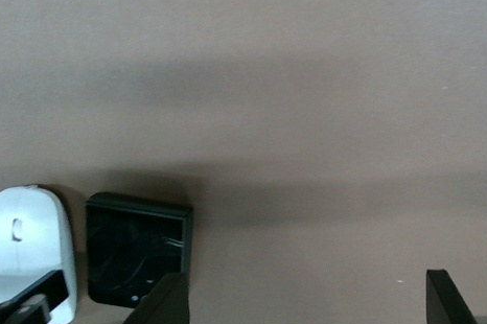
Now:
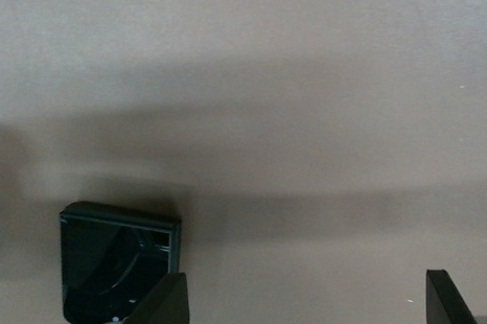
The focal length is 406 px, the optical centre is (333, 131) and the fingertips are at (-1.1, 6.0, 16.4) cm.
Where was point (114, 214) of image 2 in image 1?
[132, 203]
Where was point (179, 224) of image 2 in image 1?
[191, 211]
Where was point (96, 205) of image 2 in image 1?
[116, 195]
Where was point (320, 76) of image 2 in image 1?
[316, 78]
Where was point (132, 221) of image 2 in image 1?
[148, 209]
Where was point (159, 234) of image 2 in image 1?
[173, 221]
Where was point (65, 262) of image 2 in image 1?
[90, 247]
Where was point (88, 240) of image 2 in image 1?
[110, 227]
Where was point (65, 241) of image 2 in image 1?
[90, 228]
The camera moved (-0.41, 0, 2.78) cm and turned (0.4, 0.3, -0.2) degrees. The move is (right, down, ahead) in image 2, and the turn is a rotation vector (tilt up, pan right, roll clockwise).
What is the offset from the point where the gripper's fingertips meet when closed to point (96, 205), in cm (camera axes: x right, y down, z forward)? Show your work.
In image 1: (116, 195)
Lens distortion: small
Corrected for the turn = (116, 195) rotated by (-0.4, -0.3, 0.2) degrees = (113, 197)
Shift in x = 113 − 96 = 17 px
Pixels from centre = 113 − 333 = -220 px
Depth = (focal length × move right − pixels from centre × move ahead) ÷ shift = (406 × (-0.41) − (-220) × 2.78) ÷ 17 = (-166.46 − (-611.6)) ÷ 17 = 445.14 ÷ 17 = 26.2 cm
Right of the camera ≈ -15.5 cm
Down from the camera ≈ 4.8 cm
From the fingertips = (right, down, depth) − fingertips = (-15.5, 4.8, 26.2) − (-1.1, 6.0, 16.4) = (-14.4, -1.2, 9.8) cm
Between the fingers? no
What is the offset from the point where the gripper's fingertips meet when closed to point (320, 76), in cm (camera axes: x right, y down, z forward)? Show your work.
In image 1: (316, 78)
Lens distortion: small
Corrected for the turn = (316, 78) rotated by (-0.4, -0.3, 0.2) degrees = (314, 81)
Shift in x = 314 − 320 = -6 px, too small to triangulate
Depth ≈ 23.6 cm
Right of the camera = (x − centre x) × depth ÷ focal length = (320 − 333) × 23.6 ÷ 406 = -0.8 cm
Down from the camera = (y − centre y) × depth ÷ focal length = (76 − 131) × 23.6 ÷ 406 = -3.2 cm
From the fingertips = (right, down, depth) − fingertips = (-0.8, -3.2, 23.6) − (-1.1, 6.0, 16.4) = (0.3, -9.2, 7.2) cm
Between the fingers? no
